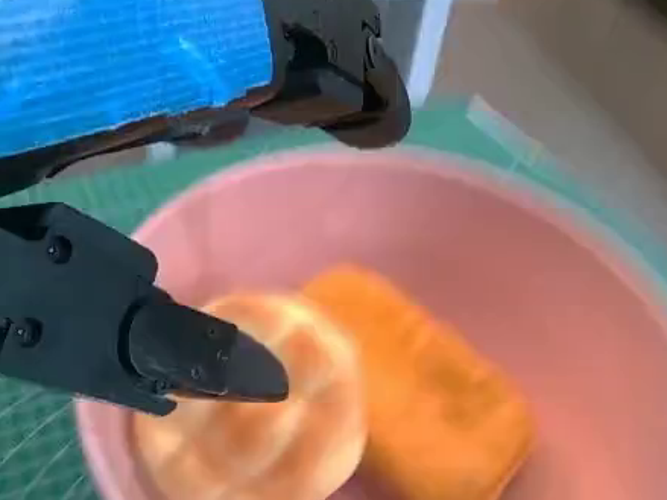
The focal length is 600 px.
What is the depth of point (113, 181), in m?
0.389
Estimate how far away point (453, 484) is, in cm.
18.9
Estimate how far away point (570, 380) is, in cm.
23.3
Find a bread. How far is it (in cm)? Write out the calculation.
Position in the image: (452, 432)
Edge pixels: (307, 285), (500, 491)
Size in pixels = √((500 − 307)² + (491 − 285)²) = 282 px
Actual size ≈ 10.2 cm
Depth = focal length × actual size ÷ size in pixels = 600 × 10.2 ÷ 282 = 21.7 cm
